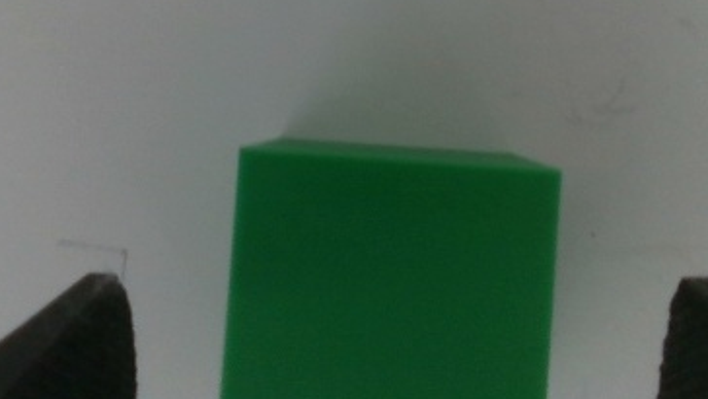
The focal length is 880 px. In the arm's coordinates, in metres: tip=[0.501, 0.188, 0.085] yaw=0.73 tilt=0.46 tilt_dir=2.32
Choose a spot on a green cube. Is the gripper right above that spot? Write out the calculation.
Green cube: pixel (391, 296)
Where the gripper would land: (388, 333)
Gap right in the image ≈ 0.000 m
Gap up in the image ≈ 0.005 m
Image right, in the arm's axes = (cos(yaw), sin(yaw)) = (cos(0.73), sin(0.73)) = (0.745, 0.667)
Image up, in the arm's axes = (-sin(yaw), cos(yaw)) = (-0.667, 0.745)
Move = gap right × image right + gap up × image up = 0.000 × (0.745, 0.667) + 0.005 × (-0.667, 0.745) = (-0.003, 0.004) m
Target = tip + move = (0.501, 0.188) + (-0.003, 0.004) = (0.498, 0.192) m
Distance to move = √((-0.003)² + 0.004²) = 0.005 m
Lined up (within 0.02 m)? 0.005 < 0.02, so yes
